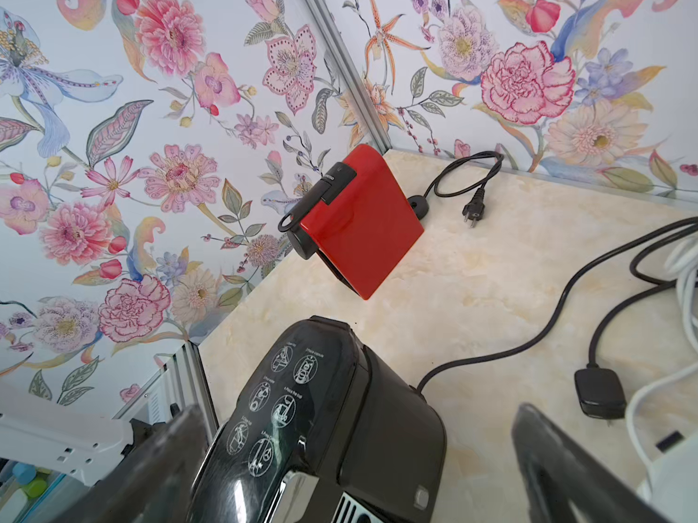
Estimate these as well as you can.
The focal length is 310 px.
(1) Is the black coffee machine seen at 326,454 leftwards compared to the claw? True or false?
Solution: True
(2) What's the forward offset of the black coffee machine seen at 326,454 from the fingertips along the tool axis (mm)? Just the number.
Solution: 80
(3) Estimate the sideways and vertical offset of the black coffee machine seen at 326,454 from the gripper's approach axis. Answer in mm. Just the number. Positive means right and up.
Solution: -24, -141
